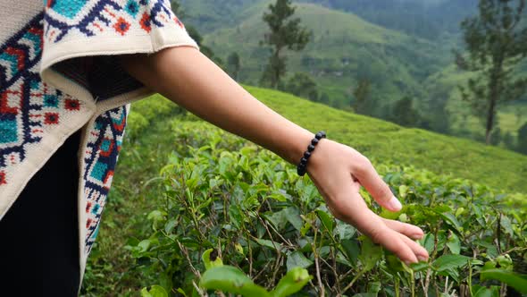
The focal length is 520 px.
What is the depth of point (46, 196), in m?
0.726
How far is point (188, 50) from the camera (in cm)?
65.7
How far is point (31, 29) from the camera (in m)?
0.672
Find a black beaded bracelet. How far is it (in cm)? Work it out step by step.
Pixel: (308, 153)
Edge pixels: (298, 174), (322, 131)
Size in pixels = √((322 - 298)² + (174 - 131)²) = 49 px
Physical size ≈ 6.3 cm
Depth = focal length × physical size / size in pixels = 520 × 6.3 / 49 = 66.9 cm
